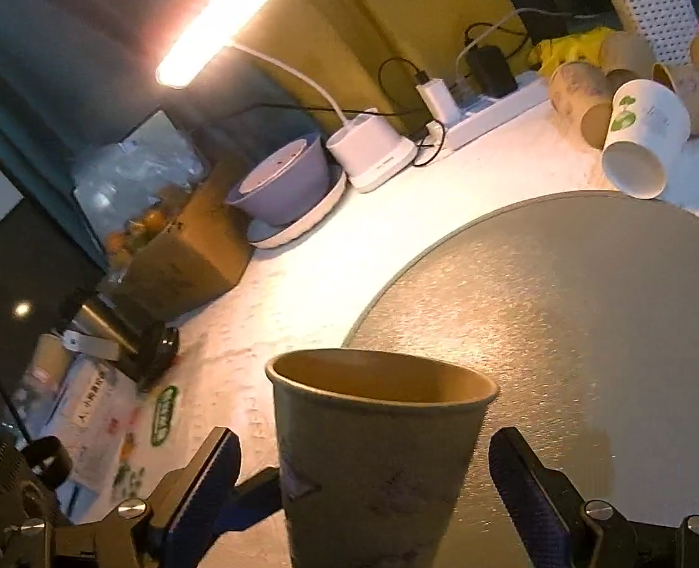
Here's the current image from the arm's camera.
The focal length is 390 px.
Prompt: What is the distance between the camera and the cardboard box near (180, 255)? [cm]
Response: 49.5 centimeters

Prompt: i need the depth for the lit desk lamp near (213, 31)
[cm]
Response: 32.4 centimeters

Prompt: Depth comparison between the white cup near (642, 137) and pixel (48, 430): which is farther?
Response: pixel (48, 430)

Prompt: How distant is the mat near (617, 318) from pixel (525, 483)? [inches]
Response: 5.9 inches

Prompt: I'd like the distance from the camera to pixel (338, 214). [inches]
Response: 20.0 inches

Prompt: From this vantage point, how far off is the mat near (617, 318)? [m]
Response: 0.181 meters

